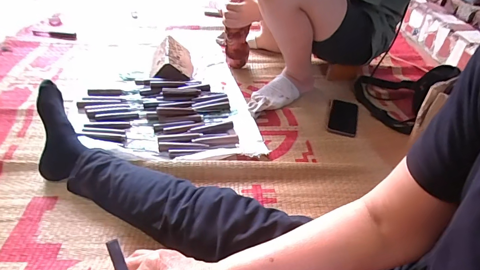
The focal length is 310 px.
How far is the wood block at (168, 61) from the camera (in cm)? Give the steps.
Opposite edges: (169, 35), (169, 79)
Physical span across the view ≈ 14.8 cm
Apparent span = 79 − 35 = 44 px
Distance from the camera = focal length × physical span / apparent span = 310 × 14.8 / 44 = 104.3 cm
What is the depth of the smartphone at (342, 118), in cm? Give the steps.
Opposite edges: (346, 101), (340, 135)
Physical span across the view ≈ 9.8 cm
Apparent span = √((346 − 340)² + (135 − 101)²) = 35 px
Distance from the camera = focal length × physical span / apparent span = 310 × 9.8 / 35 = 86.8 cm
